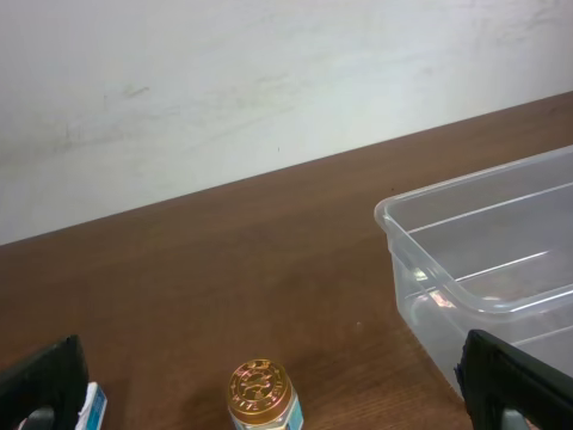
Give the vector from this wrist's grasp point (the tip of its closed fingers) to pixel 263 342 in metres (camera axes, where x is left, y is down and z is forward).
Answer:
(0.017, 0.073, 0.230)

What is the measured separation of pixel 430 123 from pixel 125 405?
0.609m

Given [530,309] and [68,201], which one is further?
[68,201]

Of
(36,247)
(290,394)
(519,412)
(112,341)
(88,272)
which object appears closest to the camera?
(519,412)

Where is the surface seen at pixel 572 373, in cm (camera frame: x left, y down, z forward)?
(-17.9, 9.9, 24.4)

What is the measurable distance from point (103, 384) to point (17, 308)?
0.638 ft

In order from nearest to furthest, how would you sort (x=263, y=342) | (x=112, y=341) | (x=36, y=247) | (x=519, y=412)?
(x=519, y=412)
(x=263, y=342)
(x=112, y=341)
(x=36, y=247)

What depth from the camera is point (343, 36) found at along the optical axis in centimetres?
57.3

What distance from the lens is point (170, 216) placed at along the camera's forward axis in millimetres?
559

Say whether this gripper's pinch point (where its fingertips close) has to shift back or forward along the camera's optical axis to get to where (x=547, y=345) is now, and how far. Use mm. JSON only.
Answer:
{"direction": "forward", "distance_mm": 131}

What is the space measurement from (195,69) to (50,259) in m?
0.327

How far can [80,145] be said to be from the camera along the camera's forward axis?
54.6 centimetres

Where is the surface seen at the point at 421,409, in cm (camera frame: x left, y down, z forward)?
(-8.8, 12.7, 25.3)

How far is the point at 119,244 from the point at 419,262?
41.1 cm

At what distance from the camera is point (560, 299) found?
20.4cm

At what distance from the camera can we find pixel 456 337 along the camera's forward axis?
24.9cm

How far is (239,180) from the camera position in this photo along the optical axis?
24.69 inches

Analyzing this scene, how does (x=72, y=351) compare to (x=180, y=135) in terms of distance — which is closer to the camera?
(x=72, y=351)

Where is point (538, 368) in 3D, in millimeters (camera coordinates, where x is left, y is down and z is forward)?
(-47, 29, 73)

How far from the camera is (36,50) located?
48.5 centimetres

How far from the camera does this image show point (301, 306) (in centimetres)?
35.5

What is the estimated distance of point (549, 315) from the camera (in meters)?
0.214

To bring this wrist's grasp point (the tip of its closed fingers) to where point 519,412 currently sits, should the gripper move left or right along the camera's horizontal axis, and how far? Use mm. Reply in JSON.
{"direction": "right", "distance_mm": 48}

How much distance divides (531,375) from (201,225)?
479mm

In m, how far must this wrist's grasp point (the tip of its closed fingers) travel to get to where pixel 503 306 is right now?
0.160

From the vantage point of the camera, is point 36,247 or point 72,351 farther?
point 36,247

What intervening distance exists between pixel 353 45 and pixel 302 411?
1.672 feet
